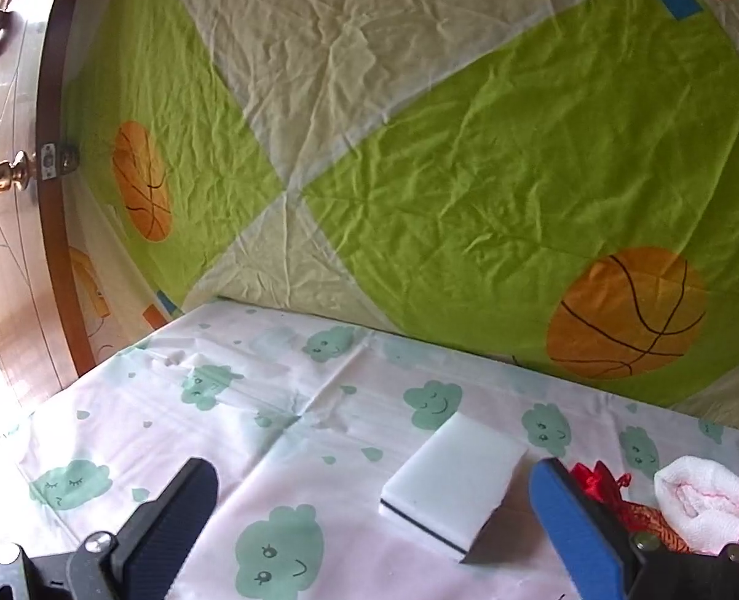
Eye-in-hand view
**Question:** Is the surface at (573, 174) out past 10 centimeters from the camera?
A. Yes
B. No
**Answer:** A.

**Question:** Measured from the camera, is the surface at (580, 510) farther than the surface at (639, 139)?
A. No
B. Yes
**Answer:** A.

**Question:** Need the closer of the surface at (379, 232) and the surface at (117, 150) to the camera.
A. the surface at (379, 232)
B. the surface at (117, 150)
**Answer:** A.

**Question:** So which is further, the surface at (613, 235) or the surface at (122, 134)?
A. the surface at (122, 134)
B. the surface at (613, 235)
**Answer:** A.

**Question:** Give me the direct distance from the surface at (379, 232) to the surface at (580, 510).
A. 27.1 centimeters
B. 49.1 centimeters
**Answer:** A.

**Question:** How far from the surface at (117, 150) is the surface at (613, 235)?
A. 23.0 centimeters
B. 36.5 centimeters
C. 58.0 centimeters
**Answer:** C.

